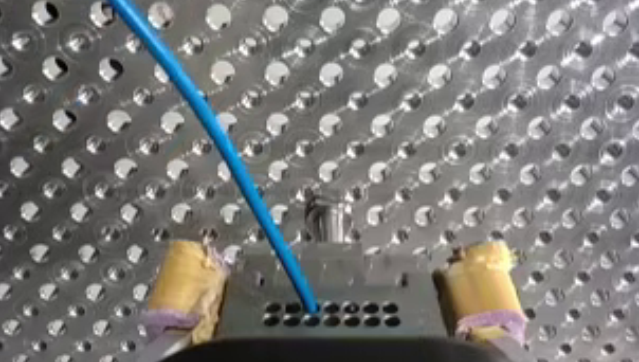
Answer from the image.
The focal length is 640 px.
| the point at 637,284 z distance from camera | 27.7 centimeters |
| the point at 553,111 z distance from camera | 23.9 centimeters |
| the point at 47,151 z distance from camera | 24.6 centimeters |
